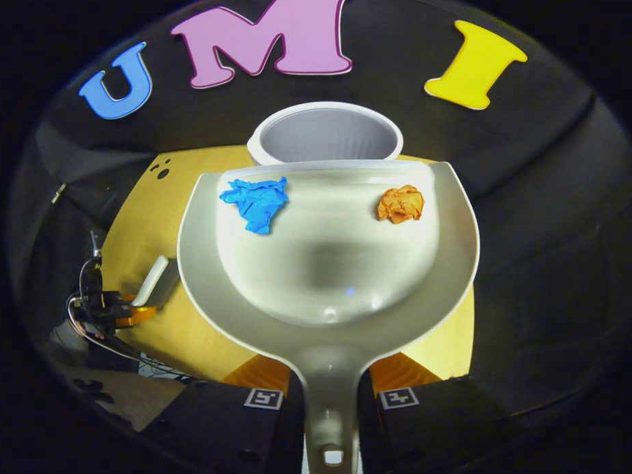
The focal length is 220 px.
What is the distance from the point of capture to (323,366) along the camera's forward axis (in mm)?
91

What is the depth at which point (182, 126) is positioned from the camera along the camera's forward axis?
1.666 ft

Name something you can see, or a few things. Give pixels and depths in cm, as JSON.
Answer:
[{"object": "white dustpan", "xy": [328, 263], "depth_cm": 15.4}, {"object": "orange paper wad", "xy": [401, 203], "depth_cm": 14.9}, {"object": "tabletop", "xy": [143, 215], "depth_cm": 54.1}, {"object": "white ribbed garbage bin", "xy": [324, 132], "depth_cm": 41.1}, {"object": "blue paper wad", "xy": [254, 201], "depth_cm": 16.3}]

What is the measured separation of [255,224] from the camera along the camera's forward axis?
16.2cm

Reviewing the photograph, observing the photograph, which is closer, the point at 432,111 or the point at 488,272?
the point at 432,111

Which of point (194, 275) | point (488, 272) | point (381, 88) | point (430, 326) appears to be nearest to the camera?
point (430, 326)

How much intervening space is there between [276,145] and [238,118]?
260mm

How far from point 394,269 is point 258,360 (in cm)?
11.1

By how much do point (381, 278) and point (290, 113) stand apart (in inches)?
14.57

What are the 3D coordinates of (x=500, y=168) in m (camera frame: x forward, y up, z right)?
(0.435, 0.233, 0.533)

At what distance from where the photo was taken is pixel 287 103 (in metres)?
0.429

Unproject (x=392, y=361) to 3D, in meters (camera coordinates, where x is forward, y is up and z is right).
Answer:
(0.092, -0.074, 0.039)

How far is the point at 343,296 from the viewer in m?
0.144

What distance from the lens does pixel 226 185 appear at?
17.0cm

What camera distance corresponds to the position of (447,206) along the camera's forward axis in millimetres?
140

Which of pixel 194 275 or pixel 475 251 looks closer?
pixel 475 251

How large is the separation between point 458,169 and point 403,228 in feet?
1.901

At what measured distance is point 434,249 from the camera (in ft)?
0.466
